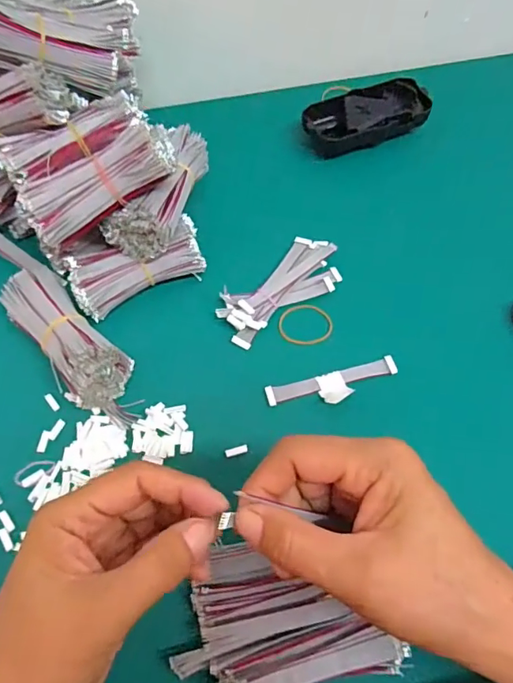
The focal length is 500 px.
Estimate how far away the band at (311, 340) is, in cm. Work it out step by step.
Edge pixels: (277, 325), (333, 325)
True size: about 4.0 cm
Apparent size = 333 - 277 = 56 px
Distance from the camera = focal length * true size / apparent size = 500 * 4.0 / 56 = 35.7 cm
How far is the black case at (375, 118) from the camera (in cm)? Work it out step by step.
Edge pixels: (308, 139), (429, 96)
True size: about 11.5 cm
Apparent size = sqrt((429 - 308)^2 + (139 - 96)^2) = 128 px
Distance from the camera = focal length * true size / apparent size = 500 * 11.5 / 128 = 44.9 cm
